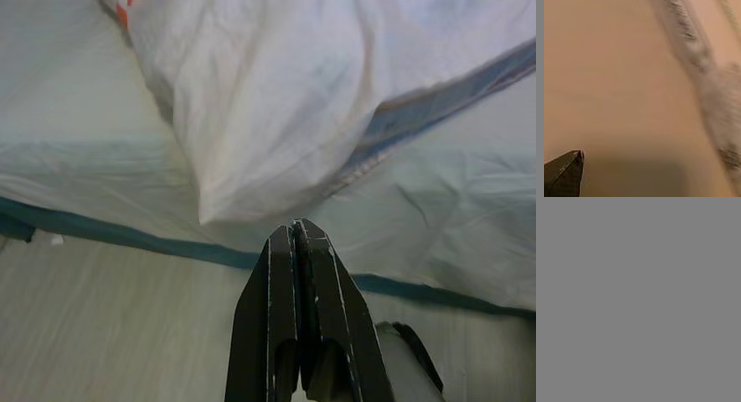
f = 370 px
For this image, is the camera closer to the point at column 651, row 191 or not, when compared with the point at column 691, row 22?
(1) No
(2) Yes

(2) Yes

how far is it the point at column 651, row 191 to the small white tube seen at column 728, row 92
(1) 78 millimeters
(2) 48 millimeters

(2) 48 millimeters

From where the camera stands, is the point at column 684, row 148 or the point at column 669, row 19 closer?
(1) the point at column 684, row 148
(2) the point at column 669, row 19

(1) the point at column 684, row 148

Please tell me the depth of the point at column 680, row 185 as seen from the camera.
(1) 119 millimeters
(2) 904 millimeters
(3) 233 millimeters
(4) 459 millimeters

(1) 119 millimeters

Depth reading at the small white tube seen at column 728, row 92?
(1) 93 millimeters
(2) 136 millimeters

(2) 136 millimeters

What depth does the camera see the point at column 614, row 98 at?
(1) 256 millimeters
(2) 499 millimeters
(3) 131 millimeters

(3) 131 millimeters

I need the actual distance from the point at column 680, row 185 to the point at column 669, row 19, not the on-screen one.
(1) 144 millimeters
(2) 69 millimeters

(2) 69 millimeters

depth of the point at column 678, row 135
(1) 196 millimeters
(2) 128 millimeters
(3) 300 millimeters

(2) 128 millimeters

